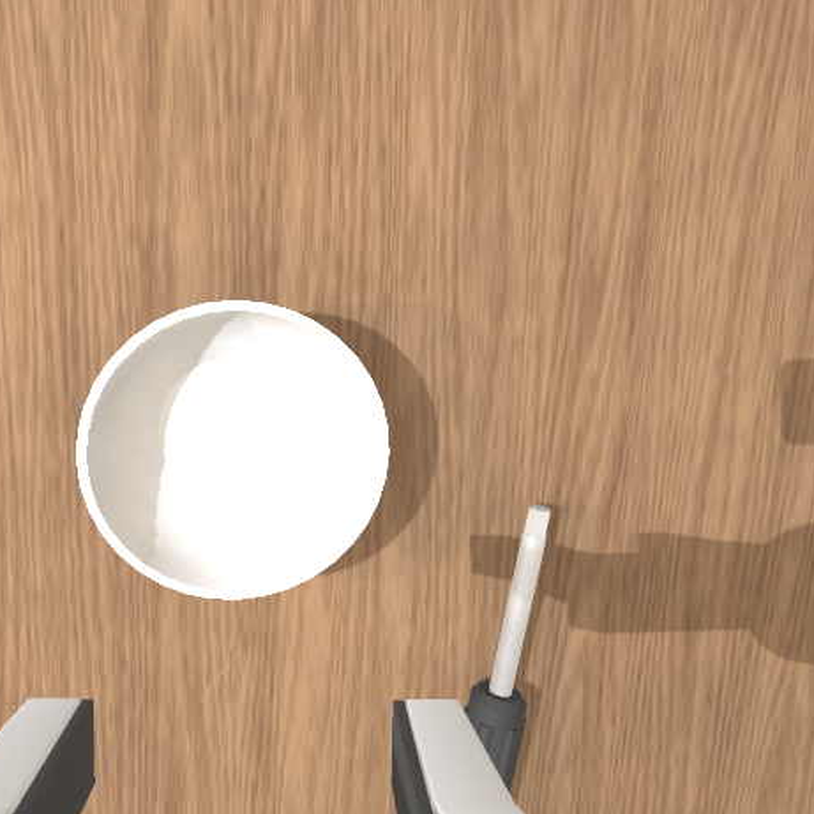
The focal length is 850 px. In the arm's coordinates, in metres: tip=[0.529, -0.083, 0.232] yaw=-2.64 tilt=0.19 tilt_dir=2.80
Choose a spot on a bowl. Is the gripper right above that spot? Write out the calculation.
Bowl: at (232, 449)
Spot straight below the gripper: (217, 442)
Error right in the image ≈ 0.005 m
Error up in the image ≈ -0.003 m
Image right, in the arm's axes = (cos(yaw), sin(yaw)) = (cos(-2.64), sin(-2.64)) = (-0.877, -0.481)
Image up, in the arm's axes = (-sin(yaw), cos(yaw)) = (0.481, -0.877)
Move = error right × image right + error up × image up = 0.005 × (-0.877, -0.481) + (-0.003) × (0.481, -0.877) = (-0.006, 0.000) m
New position = tip + move = (0.529, -0.083) + (-0.006, 0.000) = (0.523, -0.083) m
Distance to move = √((-0.006)² + 0.000²) = 0.006 m
Lined up (within 0.02 m)? 0.006 < 0.02, so yes
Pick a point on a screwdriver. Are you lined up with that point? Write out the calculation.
Screwdriver: at (497, 693)
Spot straight below the gripper: (217, 442)
Error right in the image ≈ 0.105 m
Error up in the image ≈ -0.101 m
Image right, in the arm's axes = (cos(yaw), sin(yaw)) = (cos(-2.64), sin(-2.64)) = (-0.877, -0.481)
Image up, in the arm's axes = (-sin(yaw), cos(yaw)) = (0.481, -0.877)
Move = error right × image right + error up × image up = 0.105 × (-0.877, -0.481) + (-0.101) × (0.481, -0.877) = (-0.141, 0.038) m
New position = tip + move = (0.529, -0.083) + (-0.141, 0.038) = (0.388, -0.045) m
Distance to move = √((-0.141)² + 0.038²) = 0.146 m
Lined up (within 0.02 m)? 0.146 ≥ 0.02, so no
